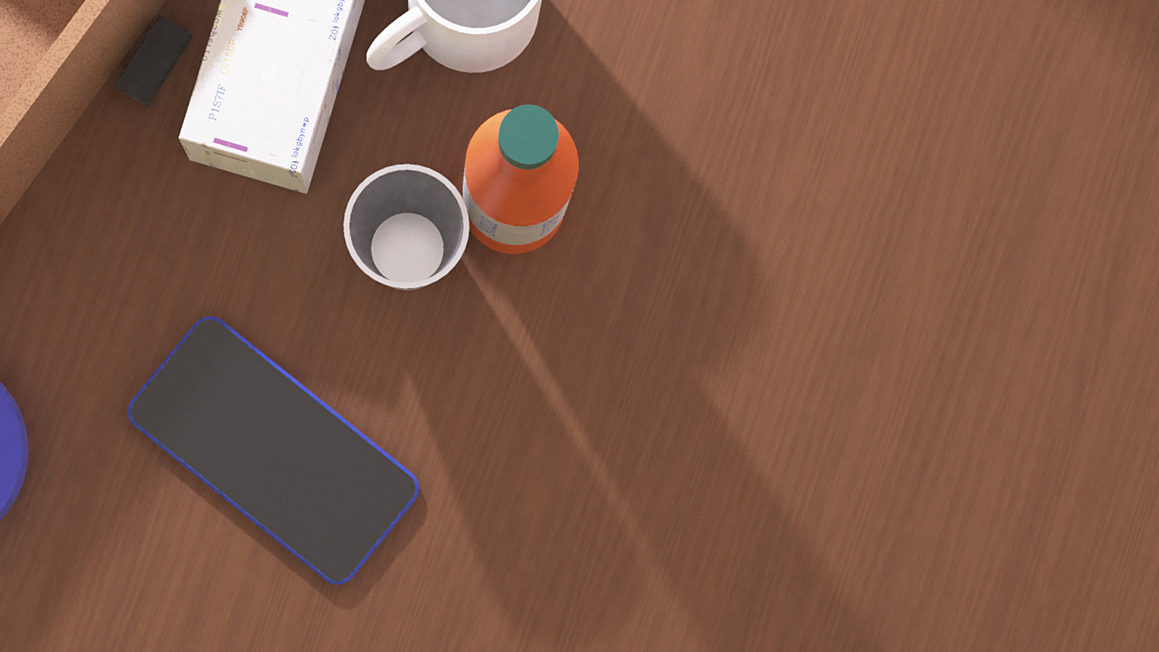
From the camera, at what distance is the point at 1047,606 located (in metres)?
1.612

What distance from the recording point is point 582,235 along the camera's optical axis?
1.619 metres

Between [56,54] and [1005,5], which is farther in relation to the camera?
[1005,5]

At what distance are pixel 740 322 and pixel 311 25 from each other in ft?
0.986

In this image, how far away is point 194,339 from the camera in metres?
1.592

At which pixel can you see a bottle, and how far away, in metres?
[519,179], 1.434 metres

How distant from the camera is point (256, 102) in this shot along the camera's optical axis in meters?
1.541

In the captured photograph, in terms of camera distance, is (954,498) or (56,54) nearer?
(56,54)

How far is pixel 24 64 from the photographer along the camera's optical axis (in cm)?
160.9

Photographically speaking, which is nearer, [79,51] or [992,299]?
[79,51]

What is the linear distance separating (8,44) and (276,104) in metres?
0.180

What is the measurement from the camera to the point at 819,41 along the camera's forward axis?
163.9 cm

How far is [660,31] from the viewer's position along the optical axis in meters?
1.634

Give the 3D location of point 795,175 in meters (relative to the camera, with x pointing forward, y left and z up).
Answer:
(1.630, -0.126, 0.087)

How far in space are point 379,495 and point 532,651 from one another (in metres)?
0.125

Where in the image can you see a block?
(153, 60)

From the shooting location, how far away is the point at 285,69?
1544 millimetres

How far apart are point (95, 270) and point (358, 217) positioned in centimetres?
16.8

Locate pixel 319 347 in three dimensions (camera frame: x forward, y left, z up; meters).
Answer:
(1.604, 0.149, -0.012)
